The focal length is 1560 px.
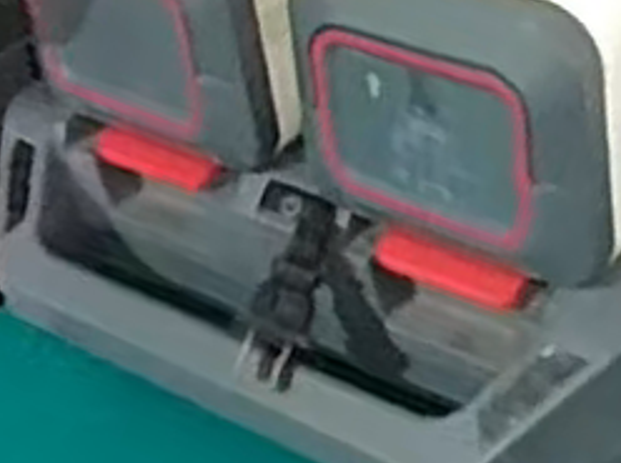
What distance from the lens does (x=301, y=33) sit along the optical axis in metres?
0.485

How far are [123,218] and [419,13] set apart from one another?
199 millimetres

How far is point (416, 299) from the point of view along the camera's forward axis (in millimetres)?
532

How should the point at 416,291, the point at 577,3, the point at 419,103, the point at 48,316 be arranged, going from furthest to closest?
the point at 48,316 → the point at 416,291 → the point at 419,103 → the point at 577,3

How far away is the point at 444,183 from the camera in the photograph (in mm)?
480

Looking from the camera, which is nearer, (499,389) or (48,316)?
(499,389)

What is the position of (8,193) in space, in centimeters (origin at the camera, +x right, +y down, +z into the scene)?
(-11.4, -1.4, 60.8)

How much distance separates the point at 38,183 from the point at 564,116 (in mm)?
242

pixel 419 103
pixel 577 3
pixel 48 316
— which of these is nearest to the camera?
pixel 577 3

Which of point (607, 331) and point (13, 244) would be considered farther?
point (13, 244)

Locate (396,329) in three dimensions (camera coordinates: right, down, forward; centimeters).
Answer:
(2.9, 3.3, 53.3)

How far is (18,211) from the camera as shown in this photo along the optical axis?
0.603 metres

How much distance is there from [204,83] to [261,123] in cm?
2.4

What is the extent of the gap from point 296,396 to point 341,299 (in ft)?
0.134

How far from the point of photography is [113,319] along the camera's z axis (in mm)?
603

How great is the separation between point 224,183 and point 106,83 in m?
0.064

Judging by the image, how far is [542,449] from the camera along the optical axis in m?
0.472

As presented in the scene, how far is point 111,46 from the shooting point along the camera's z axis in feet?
1.918

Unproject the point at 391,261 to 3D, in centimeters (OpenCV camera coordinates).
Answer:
(2.7, 1.0, 52.6)

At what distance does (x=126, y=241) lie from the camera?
610 mm

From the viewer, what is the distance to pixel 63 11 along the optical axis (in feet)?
1.872

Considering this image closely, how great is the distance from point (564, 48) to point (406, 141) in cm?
6.6
